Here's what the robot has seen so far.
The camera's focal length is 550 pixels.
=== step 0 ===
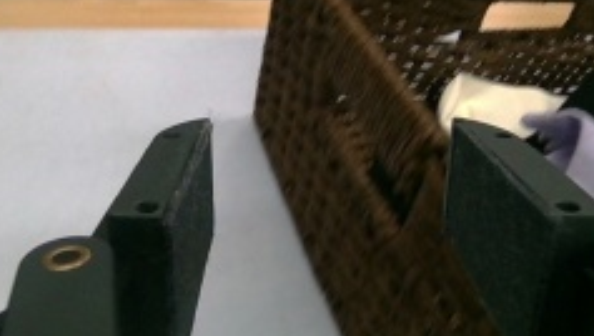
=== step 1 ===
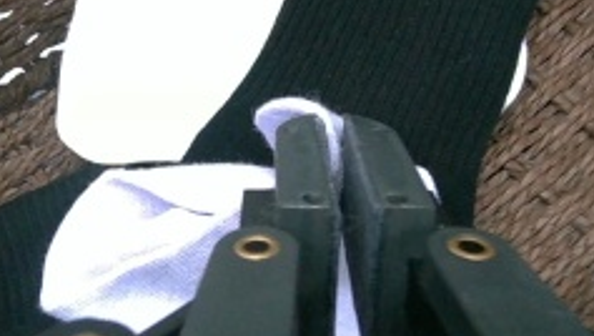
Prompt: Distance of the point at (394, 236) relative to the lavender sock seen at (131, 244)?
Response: 0.06 m

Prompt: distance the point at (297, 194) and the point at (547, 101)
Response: 0.13 m

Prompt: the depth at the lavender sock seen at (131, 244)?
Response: 0.12 m

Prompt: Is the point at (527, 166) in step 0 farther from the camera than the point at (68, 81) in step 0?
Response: No

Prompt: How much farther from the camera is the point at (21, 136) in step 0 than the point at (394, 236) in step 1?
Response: 0.23 m

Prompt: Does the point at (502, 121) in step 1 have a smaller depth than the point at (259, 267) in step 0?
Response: Yes

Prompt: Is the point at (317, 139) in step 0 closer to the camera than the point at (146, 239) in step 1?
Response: No

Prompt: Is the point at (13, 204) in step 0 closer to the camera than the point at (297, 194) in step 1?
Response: No

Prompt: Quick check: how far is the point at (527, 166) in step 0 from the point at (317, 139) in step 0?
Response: 0.18 m

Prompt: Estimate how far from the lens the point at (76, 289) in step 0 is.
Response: 0.06 m

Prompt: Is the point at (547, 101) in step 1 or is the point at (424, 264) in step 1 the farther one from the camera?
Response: The point at (547, 101) in step 1

